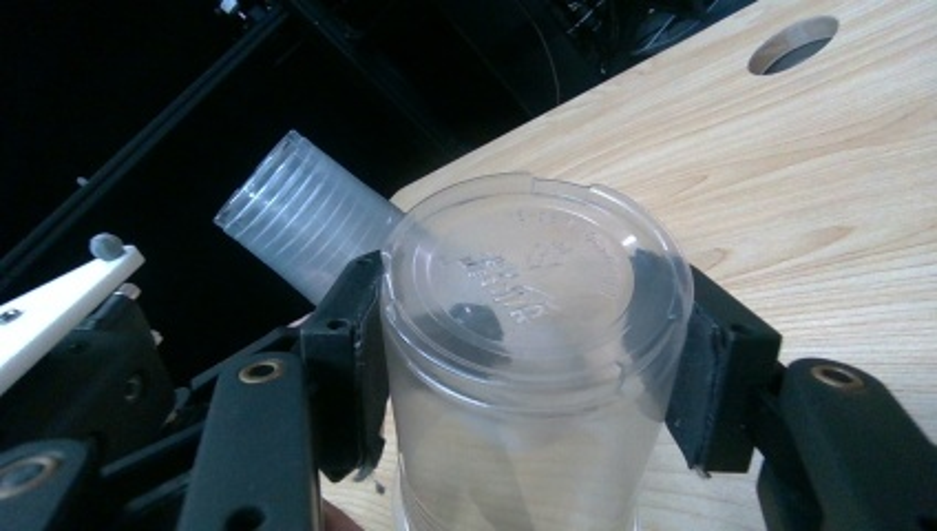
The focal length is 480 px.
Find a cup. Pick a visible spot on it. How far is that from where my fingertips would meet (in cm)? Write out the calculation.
Where the fingertips would meet: pixel (505, 292), depth: about 11.2 cm
Cup: pixel (303, 215), depth: about 18.8 cm
Forward = object depth - fingertip depth = 18.8 - 11.2 = 7.6 cm
Right of the fingertips: about -7.3 cm
Down from the fingertips: about -2.6 cm
Distance = sqrt(forward^2 + right^2 + down^2) = sqrt(7.6^2 + (-7.3)^2 + (-2.6)^2) = 10.9 cm
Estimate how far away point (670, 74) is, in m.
0.390
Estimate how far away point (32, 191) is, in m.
1.030
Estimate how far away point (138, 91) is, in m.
1.144
